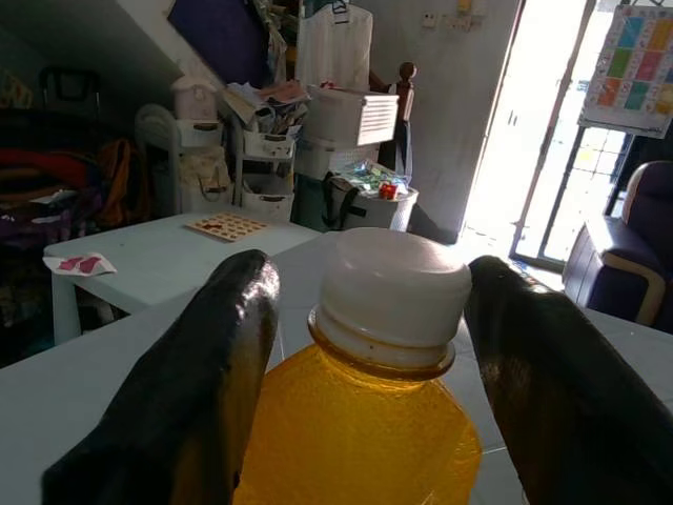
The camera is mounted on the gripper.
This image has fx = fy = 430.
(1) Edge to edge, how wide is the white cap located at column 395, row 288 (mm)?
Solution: 27 mm
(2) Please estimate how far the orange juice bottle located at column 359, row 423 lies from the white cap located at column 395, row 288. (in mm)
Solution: 31 mm
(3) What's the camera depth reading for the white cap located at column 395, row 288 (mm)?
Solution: 76 mm
